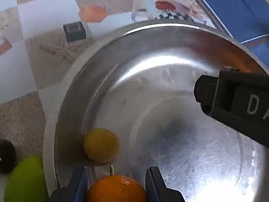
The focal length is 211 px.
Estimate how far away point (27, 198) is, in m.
0.117
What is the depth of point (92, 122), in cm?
16.6
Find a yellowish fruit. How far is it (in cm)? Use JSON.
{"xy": [101, 145], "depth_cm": 14.7}
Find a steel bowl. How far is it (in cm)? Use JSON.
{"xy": [179, 53], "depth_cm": 19.4}
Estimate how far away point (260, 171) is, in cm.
17.2
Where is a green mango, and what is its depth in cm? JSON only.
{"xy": [26, 192], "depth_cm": 11.8}
